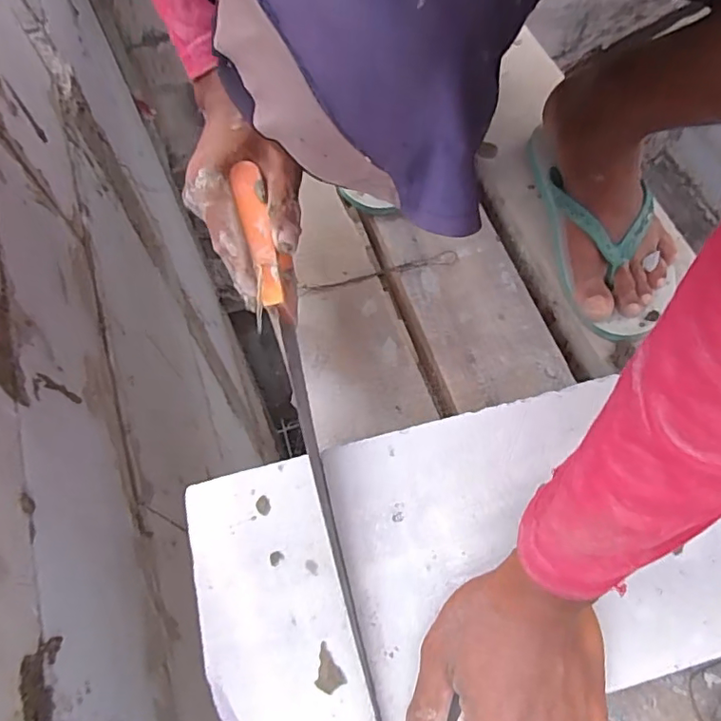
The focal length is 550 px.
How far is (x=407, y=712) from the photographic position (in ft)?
1.016

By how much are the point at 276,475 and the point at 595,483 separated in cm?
21.9

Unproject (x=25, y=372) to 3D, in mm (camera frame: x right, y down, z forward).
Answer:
(-262, 12, 449)

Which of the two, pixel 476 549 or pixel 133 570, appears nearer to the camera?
pixel 476 549

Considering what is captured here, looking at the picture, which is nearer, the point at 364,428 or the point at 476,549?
the point at 476,549

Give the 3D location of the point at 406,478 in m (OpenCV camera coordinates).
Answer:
(0.034, 0.085, 0.383)

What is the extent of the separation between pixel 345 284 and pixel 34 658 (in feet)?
1.253

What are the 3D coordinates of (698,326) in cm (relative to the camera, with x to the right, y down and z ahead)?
(14.0, -1.3, 21.7)

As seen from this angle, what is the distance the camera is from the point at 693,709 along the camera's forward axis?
1.194ft

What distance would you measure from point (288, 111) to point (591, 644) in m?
0.328

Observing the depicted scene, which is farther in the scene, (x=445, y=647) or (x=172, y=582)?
(x=172, y=582)

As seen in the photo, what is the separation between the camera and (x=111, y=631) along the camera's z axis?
43.3 centimetres

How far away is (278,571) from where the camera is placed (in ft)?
1.182

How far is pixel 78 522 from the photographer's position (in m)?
0.447

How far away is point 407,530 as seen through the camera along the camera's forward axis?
0.367 m

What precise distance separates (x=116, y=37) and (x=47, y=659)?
1978 millimetres

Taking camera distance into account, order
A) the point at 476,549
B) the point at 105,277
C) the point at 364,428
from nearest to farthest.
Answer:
the point at 476,549
the point at 364,428
the point at 105,277

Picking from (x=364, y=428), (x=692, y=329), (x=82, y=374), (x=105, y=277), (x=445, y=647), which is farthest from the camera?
(x=105, y=277)

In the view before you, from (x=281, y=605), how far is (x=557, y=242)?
424 millimetres

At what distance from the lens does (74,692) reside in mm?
353

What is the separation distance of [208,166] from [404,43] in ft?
0.640

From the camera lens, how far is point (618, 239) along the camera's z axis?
1.661 ft

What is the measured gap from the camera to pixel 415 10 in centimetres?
20.4
